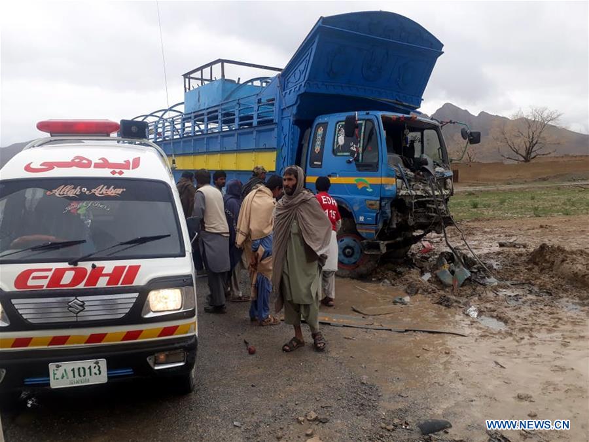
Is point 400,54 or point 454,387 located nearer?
point 454,387

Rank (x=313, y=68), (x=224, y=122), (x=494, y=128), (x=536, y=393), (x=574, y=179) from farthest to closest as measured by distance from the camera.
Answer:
(x=494, y=128) > (x=574, y=179) > (x=224, y=122) > (x=313, y=68) > (x=536, y=393)

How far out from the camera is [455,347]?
4.28 m

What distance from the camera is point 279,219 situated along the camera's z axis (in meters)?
4.20

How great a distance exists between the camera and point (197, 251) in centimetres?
566

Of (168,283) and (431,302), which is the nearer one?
(168,283)

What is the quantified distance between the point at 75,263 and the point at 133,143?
185cm

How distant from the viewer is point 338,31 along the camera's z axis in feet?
20.8

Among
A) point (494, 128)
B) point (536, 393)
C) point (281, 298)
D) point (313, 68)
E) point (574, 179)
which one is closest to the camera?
point (536, 393)

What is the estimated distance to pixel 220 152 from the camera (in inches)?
360

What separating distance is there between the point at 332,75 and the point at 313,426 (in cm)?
546

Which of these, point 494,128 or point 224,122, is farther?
point 494,128

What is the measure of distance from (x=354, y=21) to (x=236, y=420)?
5.75 meters

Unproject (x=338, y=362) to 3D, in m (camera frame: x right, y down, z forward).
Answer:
(0.40, 1.30, 3.96)

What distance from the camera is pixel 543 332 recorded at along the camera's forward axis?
15.0 ft

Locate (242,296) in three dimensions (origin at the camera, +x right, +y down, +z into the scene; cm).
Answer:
(-72, 105, 598)

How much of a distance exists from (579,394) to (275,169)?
5.18m

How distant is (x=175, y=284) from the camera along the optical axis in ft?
9.34

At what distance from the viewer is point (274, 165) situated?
7312 mm

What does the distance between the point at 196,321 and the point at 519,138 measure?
194 feet

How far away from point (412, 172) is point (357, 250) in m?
1.48

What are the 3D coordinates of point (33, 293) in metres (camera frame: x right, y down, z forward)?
(-1.56, 0.43, 2.57)

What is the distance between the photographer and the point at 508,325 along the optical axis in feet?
15.8
